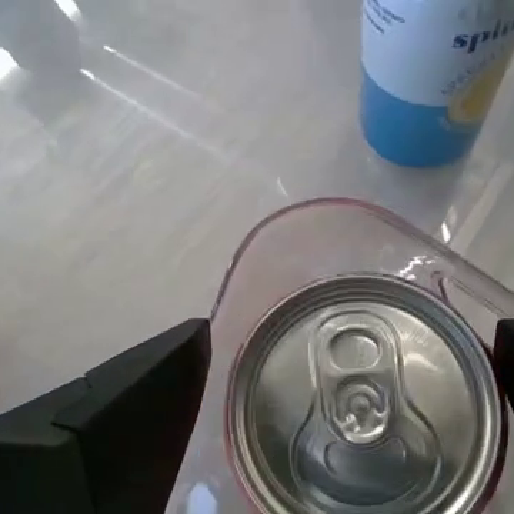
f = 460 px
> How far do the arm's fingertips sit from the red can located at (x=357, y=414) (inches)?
Approx. 0.9 inches.
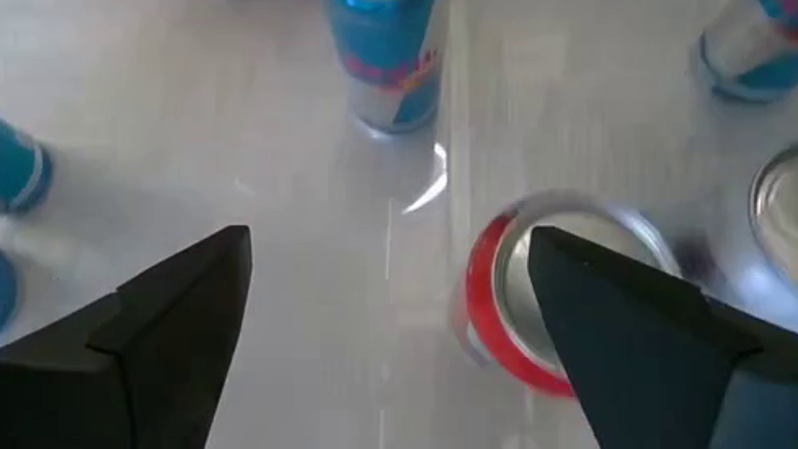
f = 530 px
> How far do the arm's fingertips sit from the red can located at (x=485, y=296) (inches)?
Approx. 2.7 inches.
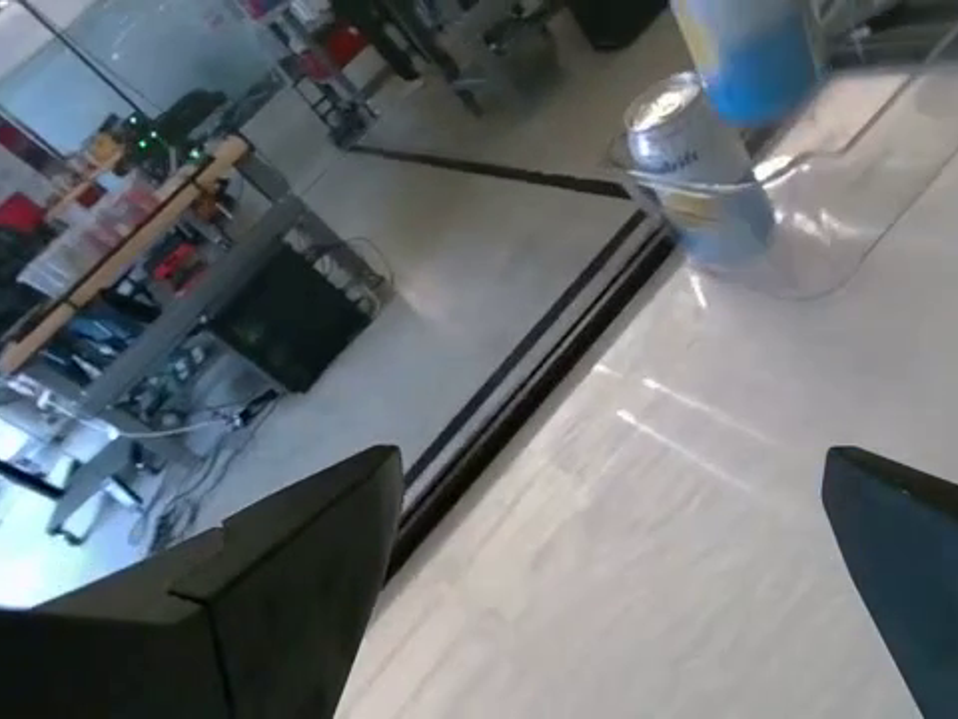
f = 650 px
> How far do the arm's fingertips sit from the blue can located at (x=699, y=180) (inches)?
Approx. 13.4 inches.
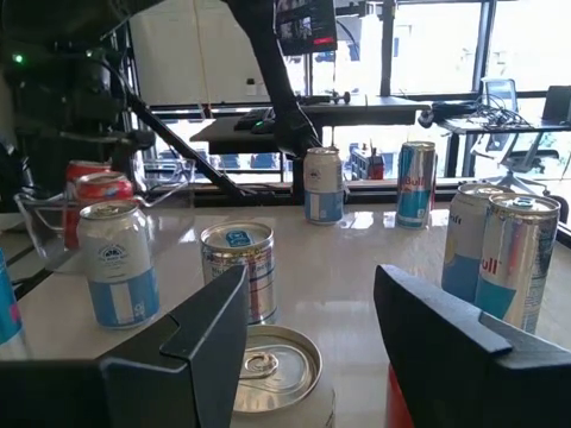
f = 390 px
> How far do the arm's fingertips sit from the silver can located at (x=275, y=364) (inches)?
Approx. 2.8 inches.
